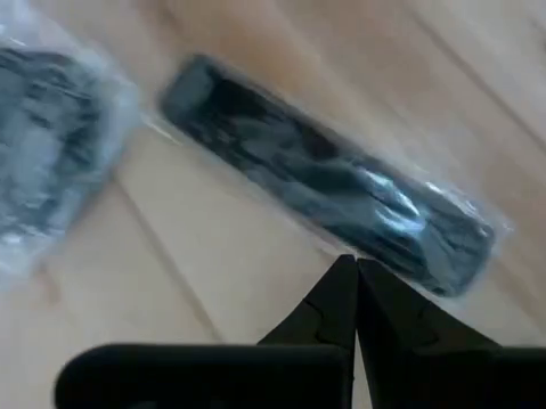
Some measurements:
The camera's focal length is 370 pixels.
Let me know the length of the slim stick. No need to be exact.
13 centimeters
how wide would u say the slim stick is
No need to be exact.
3 centimeters
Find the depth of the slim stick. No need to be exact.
13 centimeters
